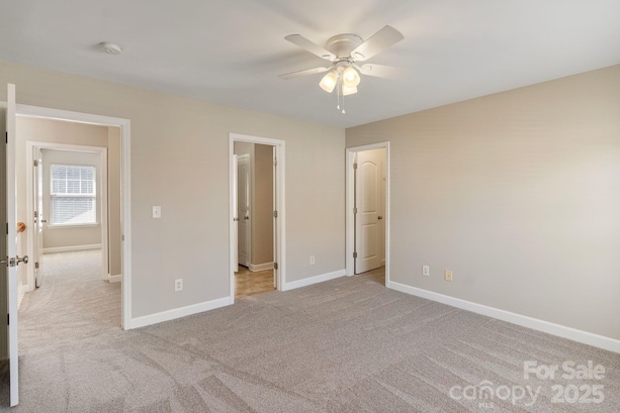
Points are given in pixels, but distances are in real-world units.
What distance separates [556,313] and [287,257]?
2966 mm

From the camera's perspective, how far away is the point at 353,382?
2.14 meters

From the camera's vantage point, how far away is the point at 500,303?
3.26 meters

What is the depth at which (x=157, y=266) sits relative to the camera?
3.11 meters

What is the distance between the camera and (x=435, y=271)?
3.80 metres

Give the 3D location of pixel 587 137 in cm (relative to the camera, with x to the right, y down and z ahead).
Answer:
(243, -60, 270)

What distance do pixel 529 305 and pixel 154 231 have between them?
12.6ft

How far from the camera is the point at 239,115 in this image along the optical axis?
3681mm

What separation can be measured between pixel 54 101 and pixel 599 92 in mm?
4646

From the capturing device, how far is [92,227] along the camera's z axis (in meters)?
7.64

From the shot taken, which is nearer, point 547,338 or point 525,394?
point 525,394

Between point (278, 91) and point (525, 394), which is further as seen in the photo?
point (278, 91)

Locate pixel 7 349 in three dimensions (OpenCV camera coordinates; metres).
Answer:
(-2.47, 1.17, 2.43)

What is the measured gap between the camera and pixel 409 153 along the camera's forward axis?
4029 millimetres

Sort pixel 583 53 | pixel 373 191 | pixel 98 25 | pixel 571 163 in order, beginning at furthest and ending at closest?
pixel 373 191 → pixel 571 163 → pixel 583 53 → pixel 98 25

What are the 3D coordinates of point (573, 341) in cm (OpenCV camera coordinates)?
(236, 121, 277)

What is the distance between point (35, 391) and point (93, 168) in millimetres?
7174

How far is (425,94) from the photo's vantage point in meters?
3.21

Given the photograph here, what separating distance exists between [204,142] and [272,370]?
2.44 metres

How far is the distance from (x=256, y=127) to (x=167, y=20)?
2.04 metres

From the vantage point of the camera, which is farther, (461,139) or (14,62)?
(461,139)

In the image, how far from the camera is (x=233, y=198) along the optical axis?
362cm

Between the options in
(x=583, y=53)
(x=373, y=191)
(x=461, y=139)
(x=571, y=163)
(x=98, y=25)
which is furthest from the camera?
(x=373, y=191)
